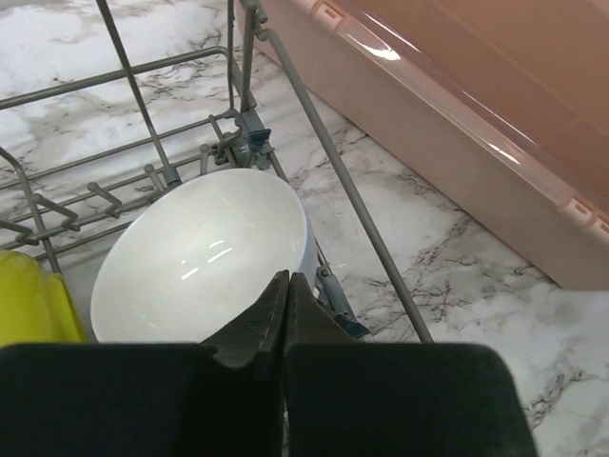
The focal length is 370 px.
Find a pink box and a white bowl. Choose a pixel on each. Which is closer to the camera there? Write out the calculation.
Pink box: at (457, 114), depth ≈ 23.4 cm
White bowl: at (201, 251), depth ≈ 20.0 cm
Compare the depths: 20.0 < 23.4
Closer: white bowl
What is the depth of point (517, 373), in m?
0.316
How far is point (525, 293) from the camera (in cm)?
33.8
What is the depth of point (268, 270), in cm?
18.4
